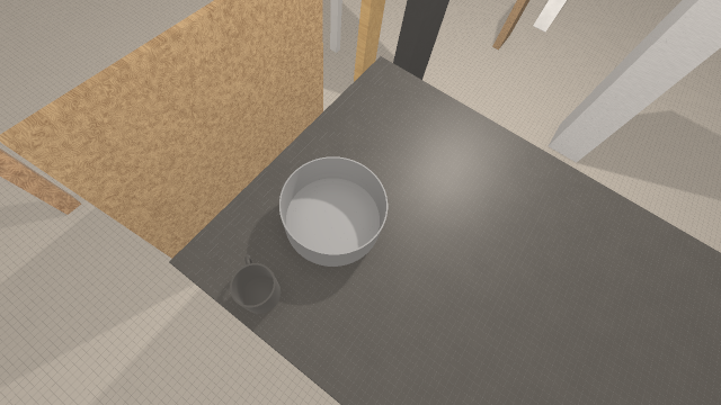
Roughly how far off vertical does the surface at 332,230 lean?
90°
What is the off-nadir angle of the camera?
26°
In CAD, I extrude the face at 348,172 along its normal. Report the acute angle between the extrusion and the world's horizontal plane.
1°
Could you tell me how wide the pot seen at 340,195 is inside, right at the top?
25.0 centimeters
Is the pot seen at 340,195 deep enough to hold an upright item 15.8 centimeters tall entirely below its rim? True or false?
False
